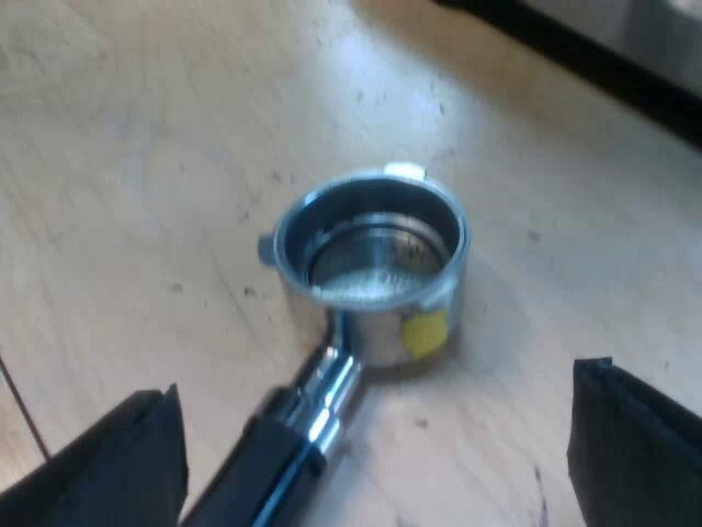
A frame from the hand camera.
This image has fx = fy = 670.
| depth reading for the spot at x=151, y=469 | 94 mm |
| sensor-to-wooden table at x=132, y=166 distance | 285 mm |
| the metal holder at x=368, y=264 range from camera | 232 mm |
